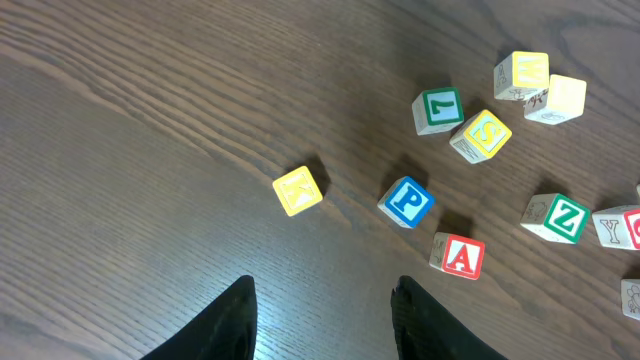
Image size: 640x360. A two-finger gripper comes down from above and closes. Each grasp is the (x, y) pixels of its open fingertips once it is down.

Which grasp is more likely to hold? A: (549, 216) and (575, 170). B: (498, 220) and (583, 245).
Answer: B

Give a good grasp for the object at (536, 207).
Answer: [[542, 260], [550, 177]]

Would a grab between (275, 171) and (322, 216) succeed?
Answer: Yes

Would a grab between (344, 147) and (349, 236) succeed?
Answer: No

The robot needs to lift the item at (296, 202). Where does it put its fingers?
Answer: [[271, 206], [326, 179]]

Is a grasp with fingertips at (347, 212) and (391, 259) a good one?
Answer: No

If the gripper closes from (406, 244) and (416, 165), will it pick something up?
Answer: Yes

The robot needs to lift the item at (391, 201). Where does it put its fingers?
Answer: [[376, 182], [425, 224]]

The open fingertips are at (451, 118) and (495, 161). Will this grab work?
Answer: No

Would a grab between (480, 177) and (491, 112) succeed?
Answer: Yes

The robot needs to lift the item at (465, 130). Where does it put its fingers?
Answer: [[453, 159], [474, 110]]

